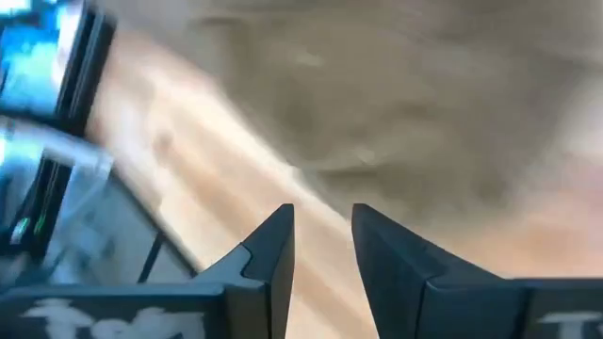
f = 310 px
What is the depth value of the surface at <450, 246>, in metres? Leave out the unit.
0.210
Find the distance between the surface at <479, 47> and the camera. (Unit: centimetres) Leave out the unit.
20.3
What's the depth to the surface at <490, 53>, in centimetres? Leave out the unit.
20.0
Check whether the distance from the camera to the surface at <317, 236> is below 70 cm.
yes
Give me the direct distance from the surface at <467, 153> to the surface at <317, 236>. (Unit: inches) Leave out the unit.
5.3
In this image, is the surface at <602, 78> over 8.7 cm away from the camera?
yes
